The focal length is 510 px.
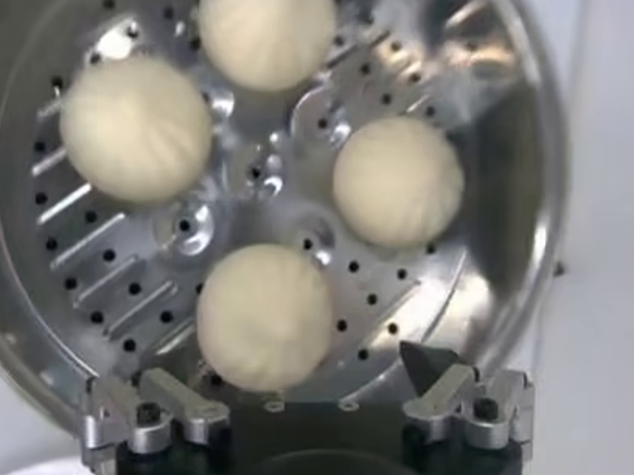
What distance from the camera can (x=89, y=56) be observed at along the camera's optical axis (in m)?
0.272

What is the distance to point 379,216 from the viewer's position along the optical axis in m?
0.269

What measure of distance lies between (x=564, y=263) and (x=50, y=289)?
0.447m

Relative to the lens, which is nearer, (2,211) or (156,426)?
(156,426)

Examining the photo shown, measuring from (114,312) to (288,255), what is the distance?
103mm

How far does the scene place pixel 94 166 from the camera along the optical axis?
23.8cm

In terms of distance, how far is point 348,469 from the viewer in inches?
5.25

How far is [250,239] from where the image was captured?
0.292 m

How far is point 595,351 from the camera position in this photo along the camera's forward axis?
0.510 m

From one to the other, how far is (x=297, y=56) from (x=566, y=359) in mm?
400

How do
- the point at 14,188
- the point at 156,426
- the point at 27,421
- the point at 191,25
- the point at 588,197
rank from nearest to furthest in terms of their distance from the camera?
1. the point at 156,426
2. the point at 14,188
3. the point at 191,25
4. the point at 27,421
5. the point at 588,197

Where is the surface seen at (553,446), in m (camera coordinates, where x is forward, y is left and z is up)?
(0.491, -0.219, -0.194)

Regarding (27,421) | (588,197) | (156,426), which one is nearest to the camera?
(156,426)

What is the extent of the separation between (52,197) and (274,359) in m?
0.148

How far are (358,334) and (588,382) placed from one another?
1.041 ft

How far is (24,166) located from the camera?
0.260 meters

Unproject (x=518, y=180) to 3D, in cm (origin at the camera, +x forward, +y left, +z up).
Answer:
(28.1, -10.6, 3.0)

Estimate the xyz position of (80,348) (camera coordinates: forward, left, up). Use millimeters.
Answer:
(262, 126, -59)

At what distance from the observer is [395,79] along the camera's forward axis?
31.8cm

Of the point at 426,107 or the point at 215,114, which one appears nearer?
the point at 215,114

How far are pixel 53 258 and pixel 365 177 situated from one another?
17.1 cm

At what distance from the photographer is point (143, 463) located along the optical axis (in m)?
0.136

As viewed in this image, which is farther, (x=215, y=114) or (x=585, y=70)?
(x=585, y=70)
